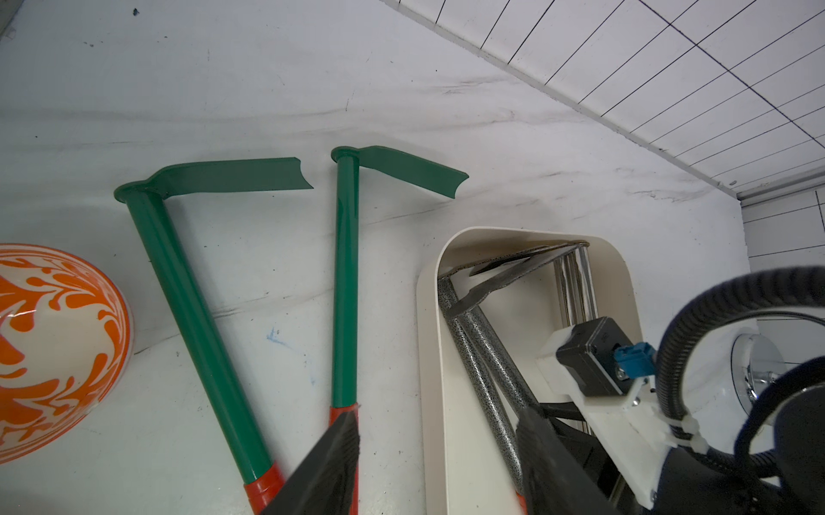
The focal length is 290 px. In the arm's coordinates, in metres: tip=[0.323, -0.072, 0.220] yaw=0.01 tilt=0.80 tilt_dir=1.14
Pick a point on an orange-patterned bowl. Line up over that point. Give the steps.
Orange-patterned bowl: pixel (84, 324)
Where the gripper would land: (343, 367)
Error right in the image ~ -0.179 m
Error up in the image ~ 0.035 m
Image right, in the arm's axes = (cos(yaw), sin(yaw)) = (cos(0.01), sin(0.01)) = (1.000, 0.010)
Image up, in the arm's axes = (-sin(yaw), cos(yaw)) = (-0.010, 1.000)
Move = error right * image right + error up * image up = -0.179 * (1.000, 0.010) + 0.035 * (-0.010, 1.000) = (-0.179, 0.033) m
New position = tip + move = (0.323, -0.072) + (-0.179, 0.033) = (0.144, -0.039) m
Length of the move = sqrt((-0.179)**2 + 0.033**2) = 0.182 m
Lined up already (within 0.02 m)? 0.182 >= 0.02, so no
